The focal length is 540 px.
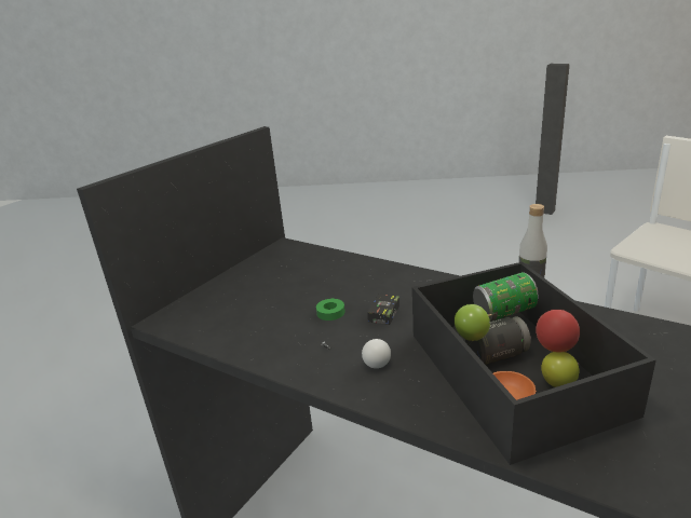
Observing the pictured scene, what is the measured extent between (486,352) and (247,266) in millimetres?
760

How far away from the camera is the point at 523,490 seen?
66.89 inches

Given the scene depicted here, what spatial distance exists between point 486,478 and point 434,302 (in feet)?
3.08

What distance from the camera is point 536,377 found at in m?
0.99

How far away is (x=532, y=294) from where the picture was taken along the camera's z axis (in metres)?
1.03

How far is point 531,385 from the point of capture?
0.94 m

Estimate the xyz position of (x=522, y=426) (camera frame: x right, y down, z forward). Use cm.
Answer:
(26.3, 25.1, 79.1)

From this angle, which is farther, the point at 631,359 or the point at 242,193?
the point at 242,193

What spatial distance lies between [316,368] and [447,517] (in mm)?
887

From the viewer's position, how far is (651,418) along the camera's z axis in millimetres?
873

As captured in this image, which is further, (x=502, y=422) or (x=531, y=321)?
(x=531, y=321)

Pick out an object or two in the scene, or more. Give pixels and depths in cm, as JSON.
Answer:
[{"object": "jar", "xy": [502, 340], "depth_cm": 100.1}, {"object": "ball", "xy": [376, 353], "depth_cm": 103.0}, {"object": "can", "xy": [506, 296], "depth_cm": 102.4}]

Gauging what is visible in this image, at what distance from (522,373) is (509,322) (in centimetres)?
10.0

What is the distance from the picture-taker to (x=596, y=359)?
95.6 cm

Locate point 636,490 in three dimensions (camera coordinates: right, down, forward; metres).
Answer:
(0.421, 0.336, 0.754)

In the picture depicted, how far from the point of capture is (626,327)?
3.626 feet

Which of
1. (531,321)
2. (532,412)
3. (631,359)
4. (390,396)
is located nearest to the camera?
(532,412)

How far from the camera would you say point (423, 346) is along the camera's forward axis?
1098 millimetres
